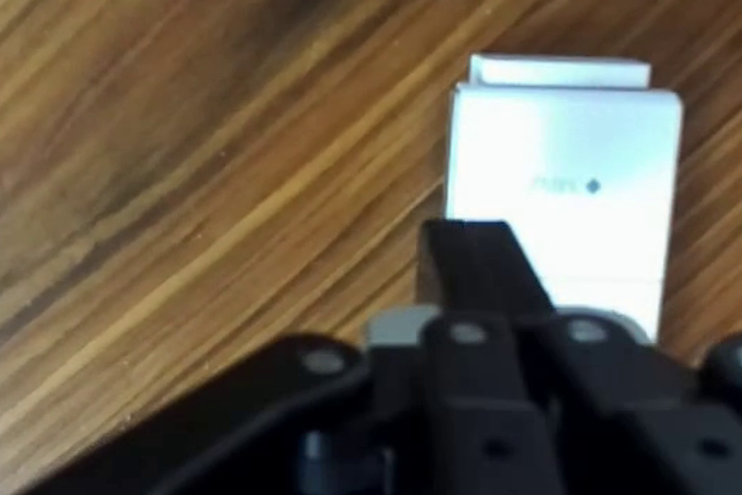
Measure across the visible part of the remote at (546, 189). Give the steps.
Actual size: about 4.3 cm
Opposite edges: (445, 179), (672, 203)
Size in pixels = sqrt((672 - 445)^2 + (203 - 179)^2) = 228 px
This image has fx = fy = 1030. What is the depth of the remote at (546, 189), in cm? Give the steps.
Depth = focal length * actual size / size in pixels = 1030 * 4.3 / 228 = 19.4 cm
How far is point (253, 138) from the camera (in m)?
0.214
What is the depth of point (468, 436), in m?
0.098
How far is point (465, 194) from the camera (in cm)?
19.9
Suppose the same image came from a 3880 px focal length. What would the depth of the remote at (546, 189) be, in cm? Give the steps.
Depth = focal length * actual size / size in pixels = 3880 * 4.3 / 228 = 73.2 cm
